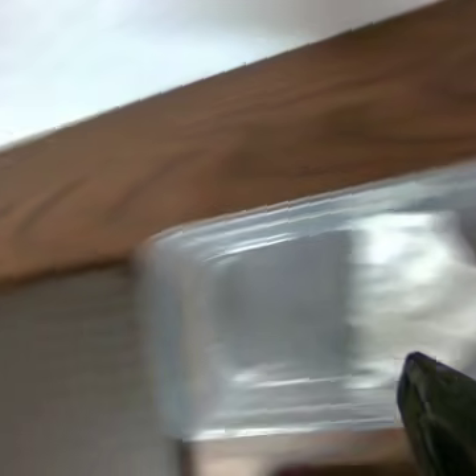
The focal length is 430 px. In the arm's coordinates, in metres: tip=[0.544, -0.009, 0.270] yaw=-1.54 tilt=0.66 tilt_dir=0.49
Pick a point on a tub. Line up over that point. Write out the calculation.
Tub: pixel (290, 329)
Spot straight below the gripper: (287, 329)
Gap right in the image ~ 0.002 m
Gap up in the image ~ 0.000 m
Image right, in the arm's axes = (cos(yaw), sin(yaw)) = (cos(-1.54), sin(-1.54)) = (0.031, -1.000)
Image up, in the arm's axes = (-sin(yaw), cos(yaw)) = (1.000, 0.031)
Move = gap right * image right + gap up * image up = 0.002 * (0.031, -1.000) + 0.000 * (1.000, 0.031) = (0.000, -0.002) m
New position = tip + move = (0.544, -0.009) + (0.000, -0.002) = (0.544, -0.011) m
Distance to move = sqrt(0.000**2 + (-0.002)**2) = 0.002 m
Already lined up (within 0.02 m)? 0.002 < 0.02, so yes
